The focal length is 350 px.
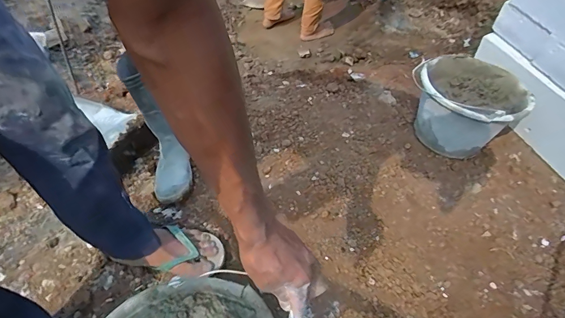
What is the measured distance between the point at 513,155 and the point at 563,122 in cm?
15.3

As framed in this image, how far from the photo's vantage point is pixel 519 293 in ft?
2.678

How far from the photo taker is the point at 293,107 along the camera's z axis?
1195mm

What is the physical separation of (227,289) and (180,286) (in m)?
0.081

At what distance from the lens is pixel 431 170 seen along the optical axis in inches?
40.31

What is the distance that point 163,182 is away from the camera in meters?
0.939

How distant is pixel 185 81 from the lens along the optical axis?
0.959ft

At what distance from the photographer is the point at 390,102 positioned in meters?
1.234

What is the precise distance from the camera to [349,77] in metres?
1.359

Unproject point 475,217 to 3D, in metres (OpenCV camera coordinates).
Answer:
(0.524, 0.159, 0.950)

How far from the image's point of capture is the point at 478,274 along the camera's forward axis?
2.787 feet

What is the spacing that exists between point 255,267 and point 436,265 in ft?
2.048

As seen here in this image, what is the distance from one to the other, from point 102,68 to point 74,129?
49.07 inches

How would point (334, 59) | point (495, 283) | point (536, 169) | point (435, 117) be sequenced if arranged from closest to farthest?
point (495, 283), point (435, 117), point (536, 169), point (334, 59)

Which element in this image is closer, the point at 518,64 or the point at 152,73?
the point at 152,73

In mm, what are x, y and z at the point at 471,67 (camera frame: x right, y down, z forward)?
(548, -266, 1013)

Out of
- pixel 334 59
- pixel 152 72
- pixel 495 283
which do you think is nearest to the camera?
pixel 152 72

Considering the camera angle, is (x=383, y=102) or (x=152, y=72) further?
(x=383, y=102)

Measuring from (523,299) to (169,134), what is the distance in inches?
36.52

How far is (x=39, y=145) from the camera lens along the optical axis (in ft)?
1.627

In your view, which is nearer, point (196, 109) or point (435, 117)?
point (196, 109)

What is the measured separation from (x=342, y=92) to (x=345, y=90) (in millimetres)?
25

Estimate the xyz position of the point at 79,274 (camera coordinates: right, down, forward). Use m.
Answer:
(-0.474, 0.269, 0.818)
